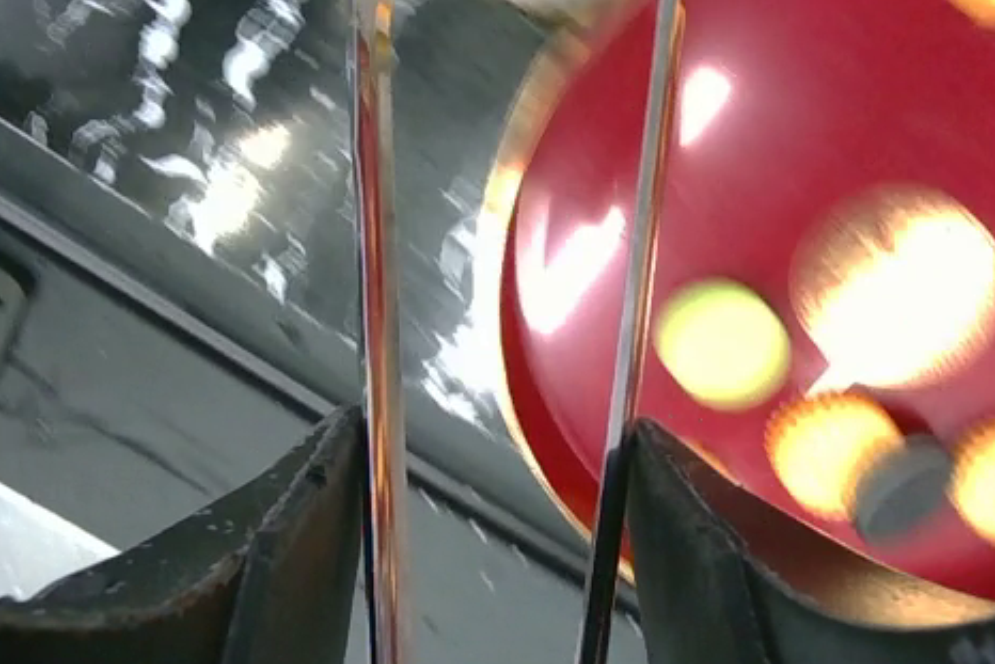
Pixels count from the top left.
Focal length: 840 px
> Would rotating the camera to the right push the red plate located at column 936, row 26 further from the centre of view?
no
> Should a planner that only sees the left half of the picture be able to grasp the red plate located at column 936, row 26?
no
